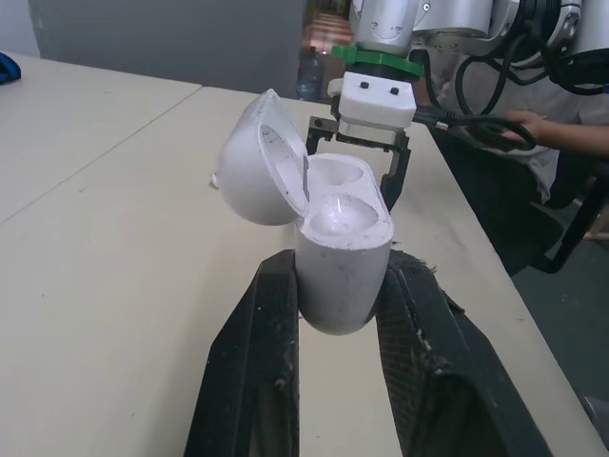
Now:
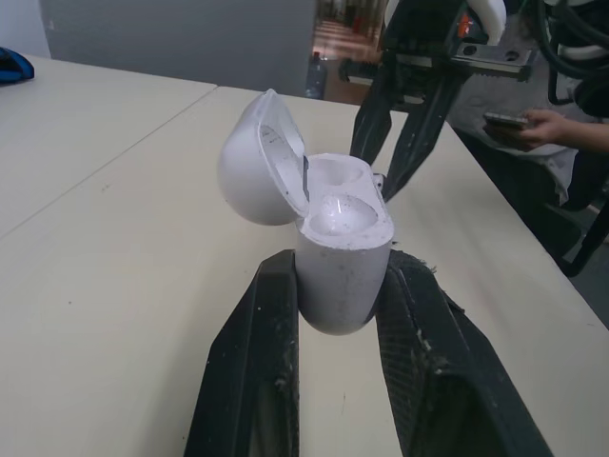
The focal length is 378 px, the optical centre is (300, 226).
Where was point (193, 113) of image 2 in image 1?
[179, 115]
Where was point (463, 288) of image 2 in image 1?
hidden
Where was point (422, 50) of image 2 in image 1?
moved
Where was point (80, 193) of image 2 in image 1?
[65, 195]
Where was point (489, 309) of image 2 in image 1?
hidden
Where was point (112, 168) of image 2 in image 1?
[98, 169]
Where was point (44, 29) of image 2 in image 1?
[31, 28]
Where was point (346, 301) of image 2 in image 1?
on the gripper
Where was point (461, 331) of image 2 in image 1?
on the gripper
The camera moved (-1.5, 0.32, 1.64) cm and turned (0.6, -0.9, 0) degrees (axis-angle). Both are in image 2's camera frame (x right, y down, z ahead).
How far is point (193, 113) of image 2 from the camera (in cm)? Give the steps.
Same point in image 1: (179, 115)
Lens distortion: small
Corrected for the turn = (179, 115) rotated by (-0.6, 0.9, 0) degrees = (186, 120)
Shift in x = 186 - 193 = -7 px, too small to triangulate
Estimated depth ≈ 50.6 cm
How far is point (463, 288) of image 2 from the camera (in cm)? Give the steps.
Same point in image 1: hidden, so can't triangulate
Estimated depth ≈ 25.0 cm
